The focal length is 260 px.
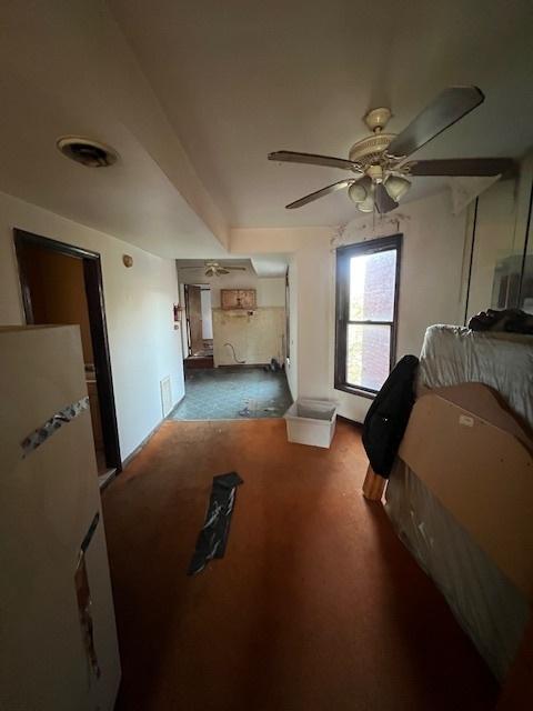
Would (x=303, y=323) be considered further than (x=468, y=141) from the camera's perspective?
Yes

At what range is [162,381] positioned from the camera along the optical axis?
3.58m

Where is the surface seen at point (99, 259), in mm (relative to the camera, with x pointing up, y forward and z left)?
(829, 2268, 1442)

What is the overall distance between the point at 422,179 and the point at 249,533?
9.49 ft

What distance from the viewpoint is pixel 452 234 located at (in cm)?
223

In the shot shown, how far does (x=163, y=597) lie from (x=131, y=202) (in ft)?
7.41

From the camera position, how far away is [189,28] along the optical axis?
0.90 meters

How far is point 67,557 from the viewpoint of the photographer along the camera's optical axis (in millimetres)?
725

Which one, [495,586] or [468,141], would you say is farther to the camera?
[468,141]

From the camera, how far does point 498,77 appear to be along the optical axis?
115 cm

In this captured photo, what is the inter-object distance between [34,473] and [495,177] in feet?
9.29

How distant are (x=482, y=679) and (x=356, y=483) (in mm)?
1203

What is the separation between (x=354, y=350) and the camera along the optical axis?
3227mm

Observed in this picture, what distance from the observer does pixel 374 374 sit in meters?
3.05

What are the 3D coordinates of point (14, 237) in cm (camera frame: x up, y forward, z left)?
(69, 153, 147)

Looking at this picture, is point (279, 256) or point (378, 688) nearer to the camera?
point (378, 688)

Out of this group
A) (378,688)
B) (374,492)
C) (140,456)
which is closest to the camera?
(378,688)

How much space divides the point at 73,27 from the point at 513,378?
6.09 feet

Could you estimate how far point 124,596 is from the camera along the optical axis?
4.57 ft

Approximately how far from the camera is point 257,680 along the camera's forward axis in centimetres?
106

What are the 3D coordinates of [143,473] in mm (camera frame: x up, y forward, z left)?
(-1112, 2471, 1153)

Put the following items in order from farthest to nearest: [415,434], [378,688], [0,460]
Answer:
[415,434] > [378,688] > [0,460]

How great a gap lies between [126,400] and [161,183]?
2042 mm
